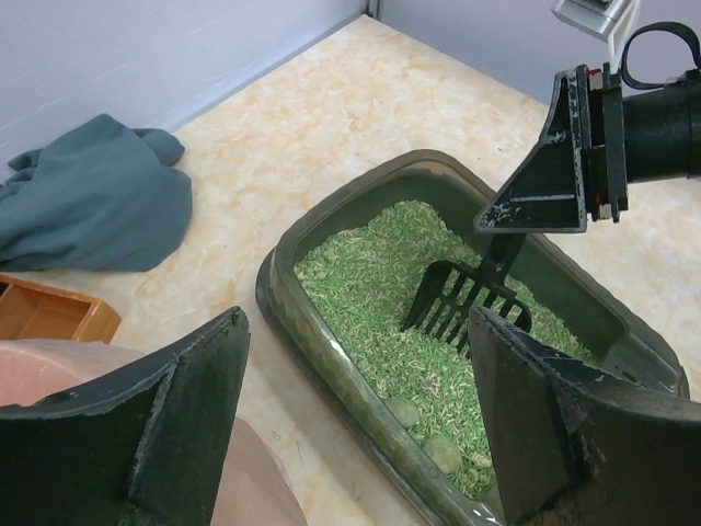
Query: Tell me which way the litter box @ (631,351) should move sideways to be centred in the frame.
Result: left
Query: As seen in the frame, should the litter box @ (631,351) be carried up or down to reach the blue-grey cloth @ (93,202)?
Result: up
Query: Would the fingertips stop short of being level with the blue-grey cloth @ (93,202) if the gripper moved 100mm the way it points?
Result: yes
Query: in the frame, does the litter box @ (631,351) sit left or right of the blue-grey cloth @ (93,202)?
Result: right
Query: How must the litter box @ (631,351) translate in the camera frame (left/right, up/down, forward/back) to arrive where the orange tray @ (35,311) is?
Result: left by 559mm, up by 25mm, forward by 73mm
